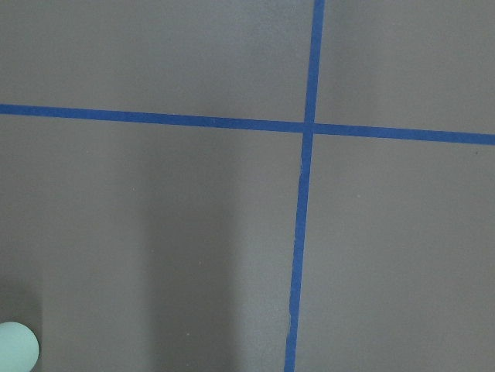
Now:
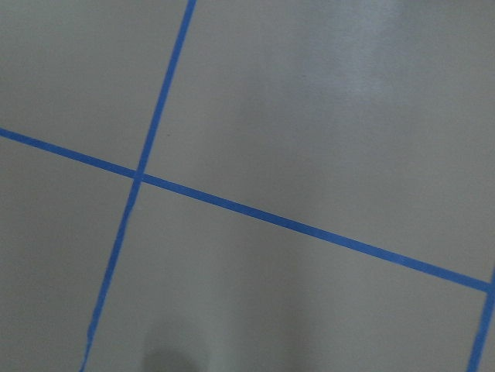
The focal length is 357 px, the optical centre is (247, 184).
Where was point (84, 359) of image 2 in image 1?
out of view
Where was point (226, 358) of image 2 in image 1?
[76, 274]
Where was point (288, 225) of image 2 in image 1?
[107, 116]
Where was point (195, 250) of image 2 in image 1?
[15, 169]
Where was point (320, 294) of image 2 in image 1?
[158, 181]
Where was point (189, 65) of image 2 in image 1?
out of view
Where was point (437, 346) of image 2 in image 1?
[286, 204]
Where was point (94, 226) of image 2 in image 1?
out of view
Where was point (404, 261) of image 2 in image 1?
[236, 125]
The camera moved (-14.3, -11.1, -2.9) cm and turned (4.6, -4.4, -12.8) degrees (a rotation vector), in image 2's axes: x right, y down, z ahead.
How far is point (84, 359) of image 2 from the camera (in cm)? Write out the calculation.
In image 1: out of view, so can't triangulate
Depth ≈ 42.0 cm
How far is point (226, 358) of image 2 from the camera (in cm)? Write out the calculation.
In image 1: (76, 274)
Lens distortion: small
Corrected for the turn = (76, 274) rotated by (-4.6, 4.4, 12.8) degrees = (87, 264)
Shift in x = 87 - 226 = -139 px
Pixels from centre = 87 - 247 = -160 px
Depth = (focal length * move right - pixels from centre * move ahead) / shift = (357 * (-14.3) - (-160) * (-2.9)) / (-139) = (-5105.1 - 464) / (-139) = -5569.1 / (-139) = 40.1 cm
